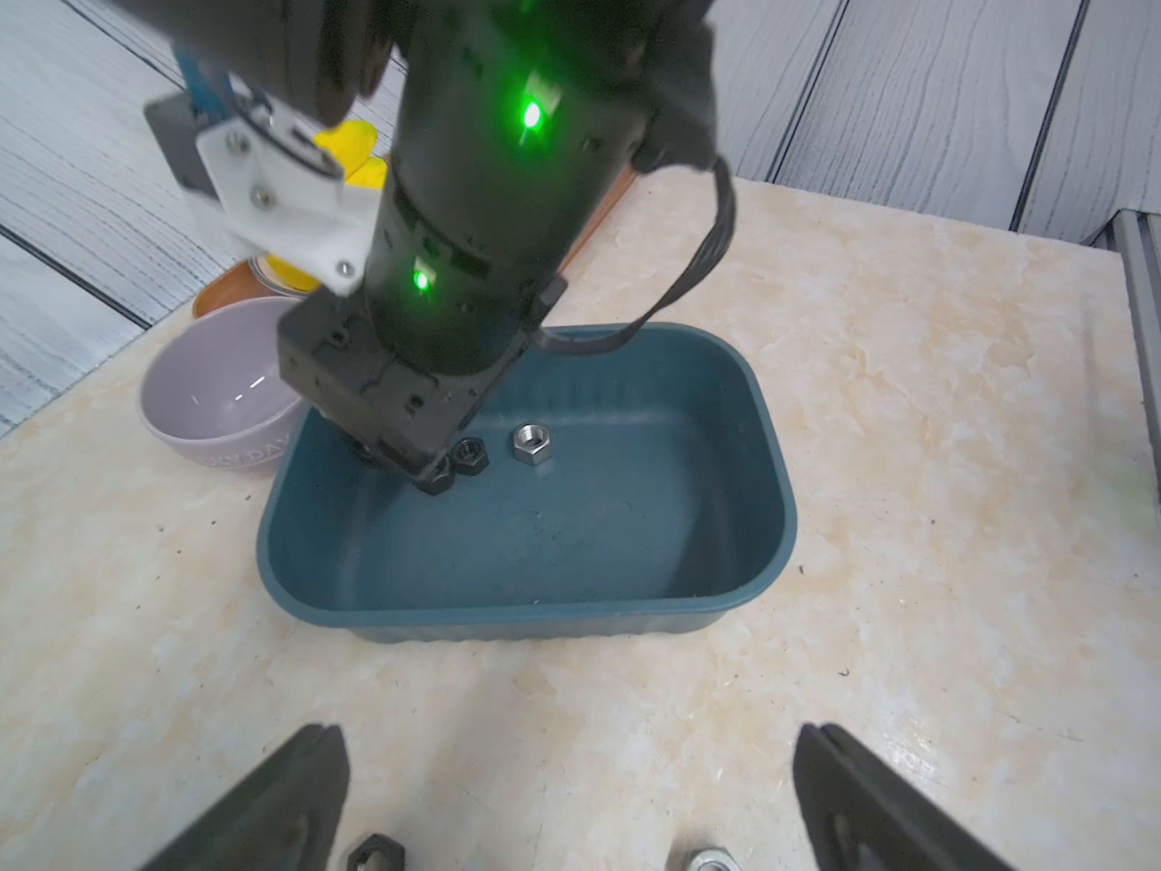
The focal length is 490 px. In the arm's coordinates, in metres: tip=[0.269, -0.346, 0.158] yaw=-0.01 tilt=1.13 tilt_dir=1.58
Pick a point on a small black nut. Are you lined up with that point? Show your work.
Small black nut: at (380, 845)
Where the gripper would land, going straight down: (570, 804)
Error right in the image ≈ -0.077 m
Error up in the image ≈ -0.014 m
Image right, in the arm's axes = (cos(yaw), sin(yaw)) = (cos(-0.01), sin(-0.01)) = (1.000, -0.010)
Image up, in the arm's axes = (-sin(yaw), cos(yaw)) = (0.010, 1.000)
Move = error right * image right + error up * image up = -0.077 * (1.000, -0.010) + (-0.014) * (0.010, 1.000) = (-0.077, -0.013) m
New position = tip + move = (0.269, -0.346) + (-0.077, -0.013) = (0.192, -0.359) m
Length of the move = sqrt((-0.077)^2 + (-0.013)^2) = 0.078 m
Lined up (within 0.02 m)? 0.078 >= 0.02, so no
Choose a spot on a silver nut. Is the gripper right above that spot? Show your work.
Silver nut: at (530, 437)
Where the gripper would land, going straight down: (570, 804)
Error right in the image ≈ -0.019 m
Error up in the image ≈ 0.179 m
Image right, in the arm's axes = (cos(yaw), sin(yaw)) = (cos(-0.01), sin(-0.01)) = (1.000, -0.010)
Image up, in the arm's axes = (-sin(yaw), cos(yaw)) = (0.010, 1.000)
Move = error right * image right + error up * image up = -0.019 * (1.000, -0.010) + 0.179 * (0.010, 1.000) = (-0.017, 0.179) m
New position = tip + move = (0.269, -0.346) + (-0.017, 0.179) = (0.252, -0.167) m
Length of the move = sqrt((-0.017)^2 + 0.179^2) = 0.180 m
Lined up (within 0.02 m)? 0.180 >= 0.02, so no
